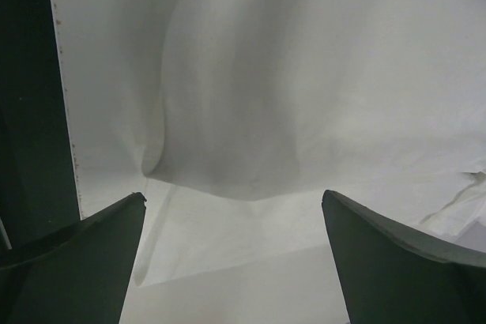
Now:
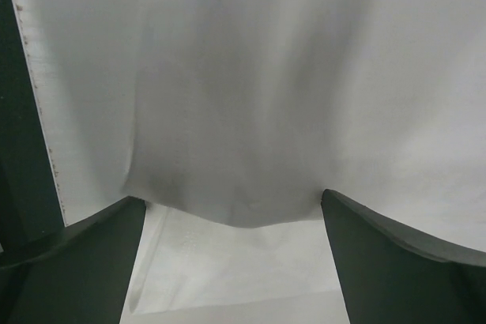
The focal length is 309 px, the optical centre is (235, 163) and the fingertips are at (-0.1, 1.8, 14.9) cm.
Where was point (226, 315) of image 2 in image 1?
[218, 279]
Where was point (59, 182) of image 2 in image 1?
[79, 173]
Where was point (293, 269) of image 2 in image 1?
[274, 233]
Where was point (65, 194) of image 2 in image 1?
[83, 184]
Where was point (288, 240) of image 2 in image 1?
[271, 209]
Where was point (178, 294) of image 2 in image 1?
[179, 264]
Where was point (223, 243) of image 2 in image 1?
[219, 215]
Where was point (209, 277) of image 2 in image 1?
[205, 247]
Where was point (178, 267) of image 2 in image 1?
[181, 240]
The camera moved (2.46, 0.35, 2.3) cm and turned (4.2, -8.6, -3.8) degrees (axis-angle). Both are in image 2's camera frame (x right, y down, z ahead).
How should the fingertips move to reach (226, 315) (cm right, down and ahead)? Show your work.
In image 1: (218, 279)
Lens distortion: small
Without the rotation = (218, 279) rotated by (-4.2, 8.6, 3.8) degrees = (256, 306)
Shift in x = 256 − 226 = 30 px
Pixels from centre = 256 − 235 = 21 px
Depth = (focal length × move right − pixels from centre × move ahead) ÷ shift = (309 × 2.46 − 21 × 2.3) ÷ 30 = (760.14 − 48.3) ÷ 30 = 711.84 ÷ 30 = 23.7 cm
Right of the camera = (x − centre x) × depth ÷ focal length = (226 − 235) × 23.7 ÷ 309 = -0.7 cm
Down from the camera = (y − centre y) × depth ÷ focal length = (315 − 163) × 23.7 ÷ 309 = 11.7 cm
Offset = (right, down, depth) − fingertips = (-0.7, 11.7, 23.7) − (-0.1, 1.8, 14.9) = (-0.6, 9.9, 8.8) cm
Would closing now pinch that exact spot? no
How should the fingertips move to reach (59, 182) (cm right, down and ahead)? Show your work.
In image 1: (79, 173)
Lens distortion: small
Without the rotation = (79, 173) rotated by (-4.2, 8.6, 3.8) degrees = (132, 186)
Shift in x = 132 − 59 = 73 px
Pixels from centre = 132 − 235 = -103 px
Depth = (focal length × move right − pixels from centre × move ahead) ÷ shift = (309 × 2.46 − (-103) × 2.3) ÷ 73 = (760.14 − (-236.9)) ÷ 73 = 997.04 ÷ 73 = 13.7 cm
Right of the camera = (x − centre x) × depth ÷ focal length = (59 − 235) × 13.7 ÷ 309 = -7.8 cm
Down from the camera = (y − centre y) × depth ÷ focal length = (182 − 163) × 13.7 ÷ 309 = 0.8 cm
Offset = (right, down, depth) − fingertips = (-7.8, 0.8, 13.7) − (-0.1, 1.8, 14.9) = (-7.7, -1.0, -1.2) cm
Would closing now pinch that exact spot? no
